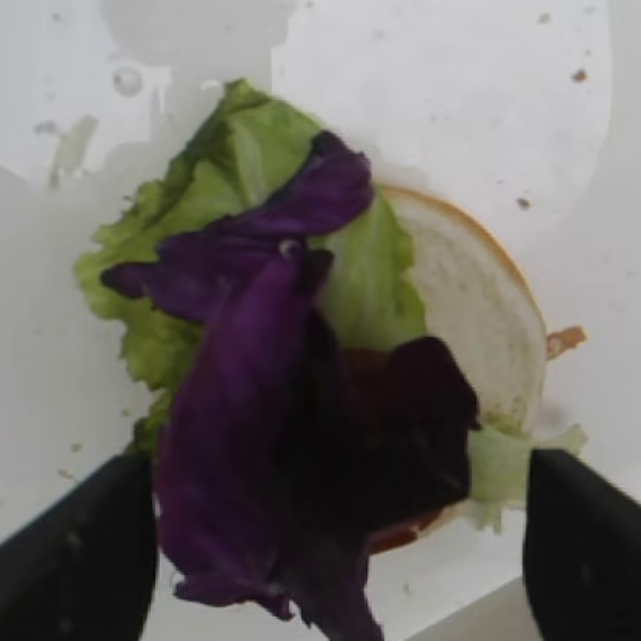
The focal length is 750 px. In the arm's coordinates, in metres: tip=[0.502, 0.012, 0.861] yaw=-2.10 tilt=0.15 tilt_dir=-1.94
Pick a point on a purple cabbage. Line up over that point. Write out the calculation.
Purple cabbage: at (274, 448)
Going straight down, the gripper lands at: (338, 492)
Gap right in the picture ≈ -0.010 m
Gap up in the picture ≈ 0.005 m
Picture right, in the arm's axes = (cos(yaw), sin(yaw)) = (cos(-2.10), sin(-2.10)) = (-0.505, -0.863)
Picture up, in the arm's axes = (-sin(yaw), cos(yaw)) = (0.863, -0.505)
Move = gap right × picture right + gap up × picture up = -0.010 × (-0.505, -0.863) + 0.005 × (0.863, -0.505) = (0.009, 0.006) m
Goal = tip + move = (0.502, 0.012) + (0.009, 0.006) = (0.511, 0.018) m
Distance to move = √(0.009² + 0.006²) = 0.011 m
Already lined up (within 0.02 m)? 0.011 < 0.02, so yes
